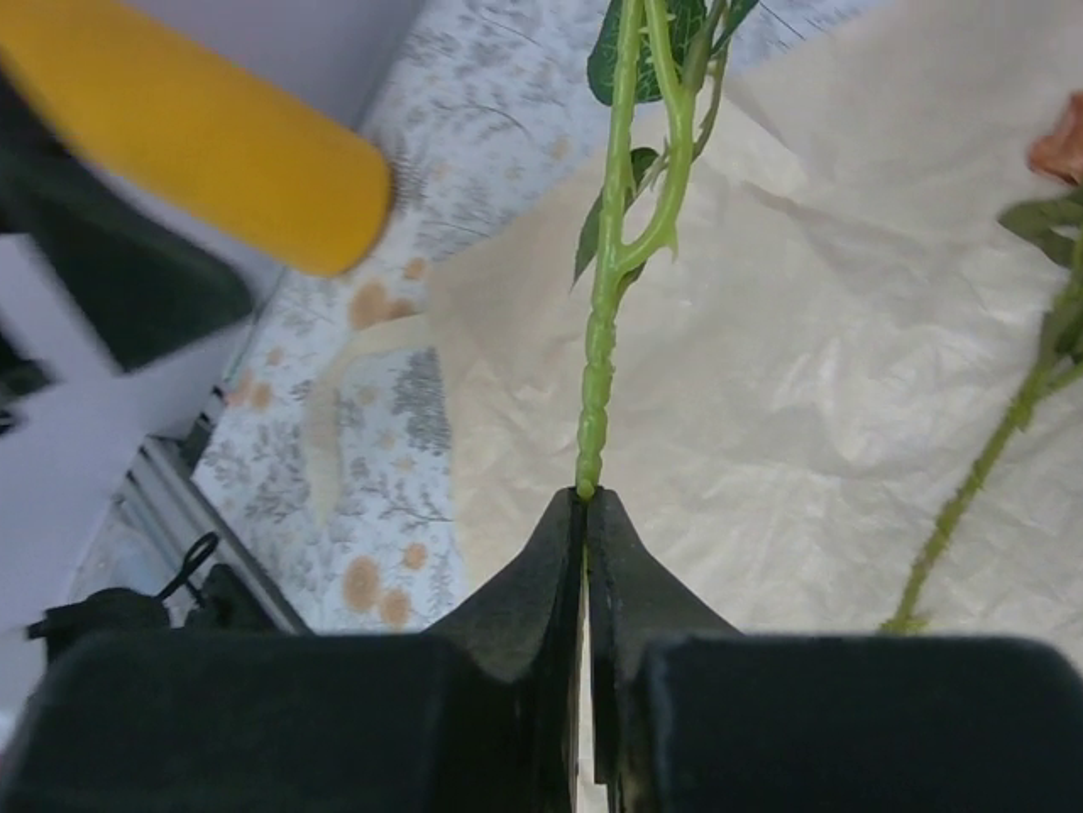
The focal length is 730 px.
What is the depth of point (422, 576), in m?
0.494
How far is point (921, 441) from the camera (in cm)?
34.1
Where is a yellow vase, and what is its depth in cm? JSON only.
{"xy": [163, 110], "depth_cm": 45.7}
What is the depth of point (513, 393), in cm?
47.8
